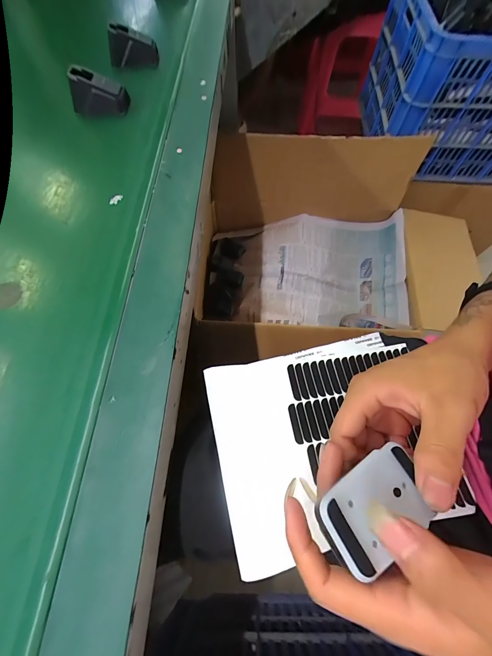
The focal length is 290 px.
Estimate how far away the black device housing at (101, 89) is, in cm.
38.7
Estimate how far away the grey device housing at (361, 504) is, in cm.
16.5
